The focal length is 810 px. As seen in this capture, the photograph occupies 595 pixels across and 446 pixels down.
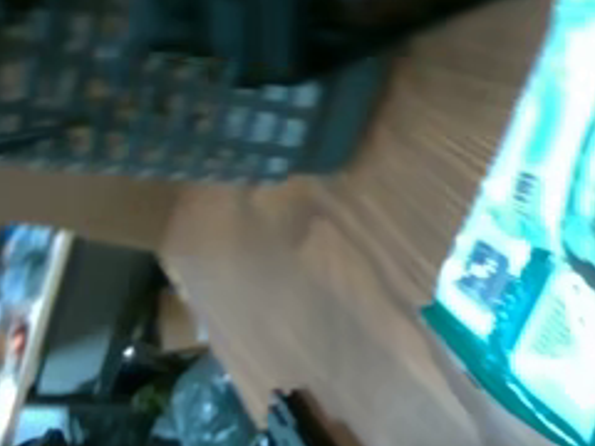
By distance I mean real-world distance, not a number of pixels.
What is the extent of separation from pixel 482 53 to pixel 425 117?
6.3 centimetres

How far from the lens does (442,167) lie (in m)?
0.49

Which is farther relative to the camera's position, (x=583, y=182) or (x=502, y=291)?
(x=502, y=291)

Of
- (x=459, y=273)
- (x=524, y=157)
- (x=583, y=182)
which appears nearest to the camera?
(x=583, y=182)

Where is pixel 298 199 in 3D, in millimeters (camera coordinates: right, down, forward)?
(4, -20, 669)

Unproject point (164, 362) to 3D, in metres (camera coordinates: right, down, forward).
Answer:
(-0.396, 0.434, 2.638)

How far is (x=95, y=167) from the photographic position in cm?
53.4

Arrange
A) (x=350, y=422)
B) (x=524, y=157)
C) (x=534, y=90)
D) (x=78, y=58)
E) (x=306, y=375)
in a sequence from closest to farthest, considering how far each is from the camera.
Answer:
1. (x=524, y=157)
2. (x=534, y=90)
3. (x=78, y=58)
4. (x=350, y=422)
5. (x=306, y=375)

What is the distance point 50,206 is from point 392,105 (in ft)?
1.90

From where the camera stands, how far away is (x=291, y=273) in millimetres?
661

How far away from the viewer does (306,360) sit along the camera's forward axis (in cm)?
61.2

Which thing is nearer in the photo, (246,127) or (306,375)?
(246,127)

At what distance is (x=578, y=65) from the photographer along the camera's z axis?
1.080 ft

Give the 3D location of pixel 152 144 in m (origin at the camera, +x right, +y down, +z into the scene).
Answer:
(-0.090, -0.051, 0.536)

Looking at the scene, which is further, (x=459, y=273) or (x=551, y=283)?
(x=459, y=273)

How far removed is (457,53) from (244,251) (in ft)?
1.06

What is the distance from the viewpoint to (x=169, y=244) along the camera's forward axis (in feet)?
3.14

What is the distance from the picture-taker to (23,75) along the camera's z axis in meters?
0.48

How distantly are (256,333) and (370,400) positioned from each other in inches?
7.75

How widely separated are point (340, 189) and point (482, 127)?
166mm

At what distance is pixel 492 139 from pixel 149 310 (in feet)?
7.72

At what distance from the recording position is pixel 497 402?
414 mm

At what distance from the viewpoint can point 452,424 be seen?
44.6cm
